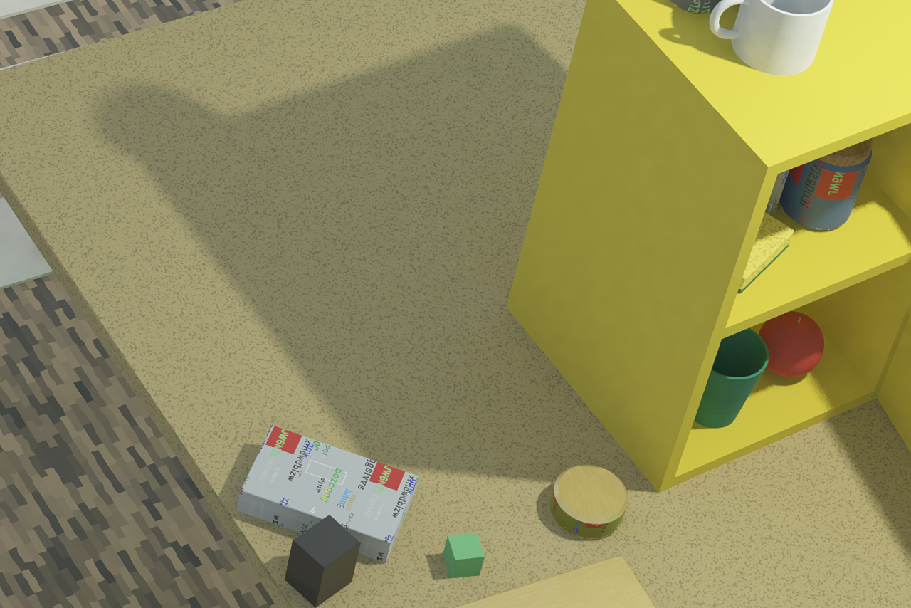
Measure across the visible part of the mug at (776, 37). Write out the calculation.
Physical size ≈ 10.6 cm
Edges: (719, 37), (820, 37)
Size in the image = 820 − 719 = 101 px
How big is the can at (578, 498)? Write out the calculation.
Physical size ≈ 8.3 cm
Edges: (553, 491), (624, 512)
Size in the image = √((624 − 553)² + (512 − 491)²) = 74 px
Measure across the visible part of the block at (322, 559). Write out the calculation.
Physical size ≈ 8.9 cm
Edges: (295, 590), (348, 531)
Size in the image = √((348 − 295)² + (590 − 531)²) = 79 px
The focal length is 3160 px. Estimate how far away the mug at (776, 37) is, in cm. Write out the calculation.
Distance = focal length × physical size ÷ size in the image = 3160 × 10.6 ÷ 101 = 331.6 cm
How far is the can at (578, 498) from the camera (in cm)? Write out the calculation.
Distance = focal length × physical size ÷ size in the image = 3160 × 8.3 ÷ 74 = 354.4 cm
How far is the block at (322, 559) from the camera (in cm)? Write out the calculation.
Distance = focal length × physical size ÷ size in the image = 3160 × 8.9 ÷ 79 = 356.0 cm
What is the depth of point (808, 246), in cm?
352.9
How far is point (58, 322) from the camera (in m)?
4.604
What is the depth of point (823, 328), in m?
3.796
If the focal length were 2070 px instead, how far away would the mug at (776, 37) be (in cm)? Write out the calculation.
Distance = focal length × physical size ÷ size in the image = 2070 × 10.6 ÷ 101 = 217.2 cm
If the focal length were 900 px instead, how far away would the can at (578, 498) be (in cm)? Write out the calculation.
Distance = focal length × physical size ÷ size in the image = 900 × 8.3 ÷ 74 = 100.9 cm
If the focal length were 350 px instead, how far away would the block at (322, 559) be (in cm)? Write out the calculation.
Distance = focal length × physical size ÷ size in the image = 350 × 8.9 ÷ 79 = 39.4 cm
